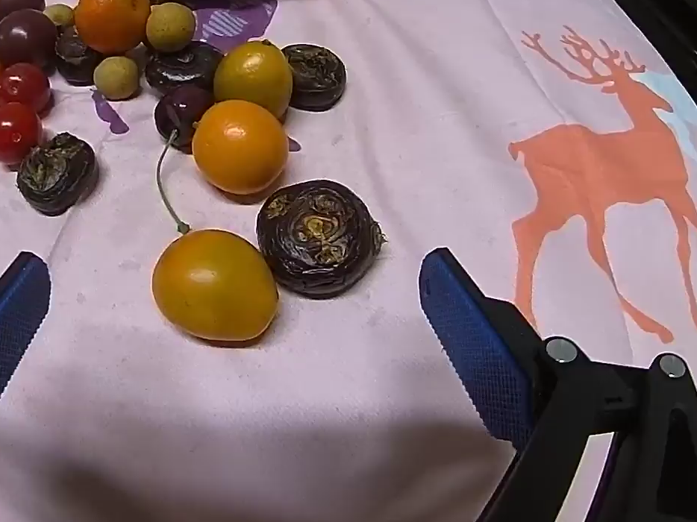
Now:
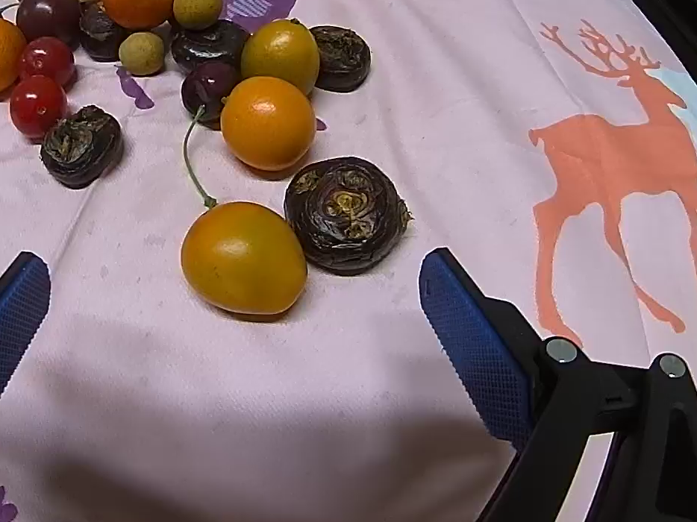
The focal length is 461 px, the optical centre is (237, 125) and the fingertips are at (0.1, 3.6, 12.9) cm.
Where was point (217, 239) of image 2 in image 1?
[187, 267]
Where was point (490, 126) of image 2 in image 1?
[469, 141]
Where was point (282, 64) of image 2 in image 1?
[254, 87]
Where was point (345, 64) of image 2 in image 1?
[319, 83]
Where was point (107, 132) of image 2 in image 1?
[80, 159]
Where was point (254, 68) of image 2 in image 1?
[227, 91]
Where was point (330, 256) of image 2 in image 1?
[301, 281]
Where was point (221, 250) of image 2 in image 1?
[190, 279]
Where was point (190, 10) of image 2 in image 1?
[163, 33]
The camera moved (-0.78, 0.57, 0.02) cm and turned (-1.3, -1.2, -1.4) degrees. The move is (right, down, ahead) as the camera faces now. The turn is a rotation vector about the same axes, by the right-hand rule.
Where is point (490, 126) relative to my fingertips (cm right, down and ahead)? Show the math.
In image 1: (469, 141)
Lens distortion: too large to triangulate
Depth ~ 20.4 cm
Right of the camera ~ 12.6 cm
Down from the camera ~ 0.0 cm
Offset = (right, down, depth) - fingertips = (12.6, 0.0, 20.4) - (0.1, 3.6, 12.9) = (12.5, -3.6, 7.5) cm
Between the fingers? no
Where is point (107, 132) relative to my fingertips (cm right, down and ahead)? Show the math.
In image 1: (80, 159)
Lens distortion: too large to triangulate
Depth ~ 19.2 cm
Right of the camera ~ -5.6 cm
Down from the camera ~ 0.3 cm
Offset = (right, down, depth) - fingertips = (-5.6, 0.3, 19.2) - (0.1, 3.6, 12.9) = (-5.7, -3.3, 6.3) cm
Between the fingers? no
